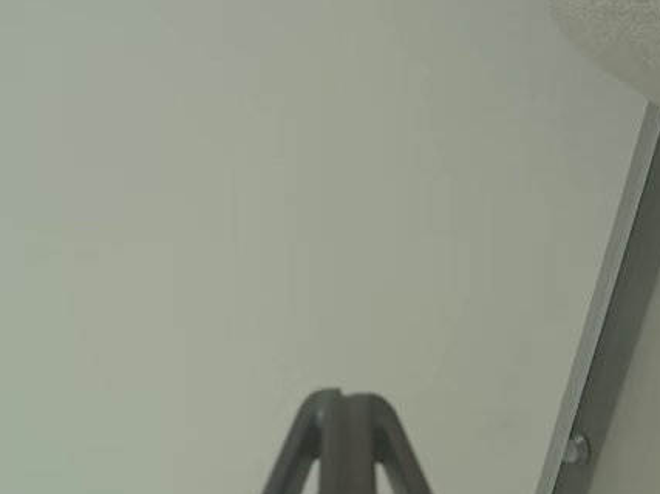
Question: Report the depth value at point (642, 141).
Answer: roughly 0.72 m

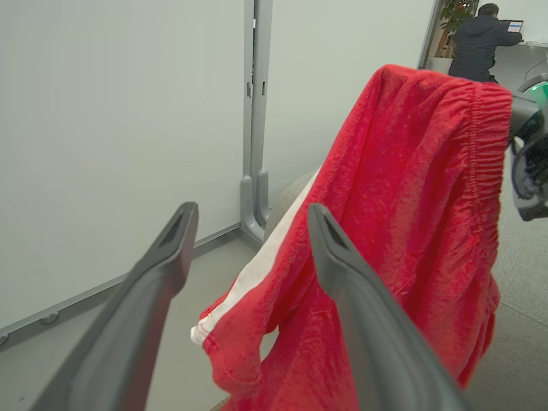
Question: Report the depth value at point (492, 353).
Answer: roughly 0.37 m

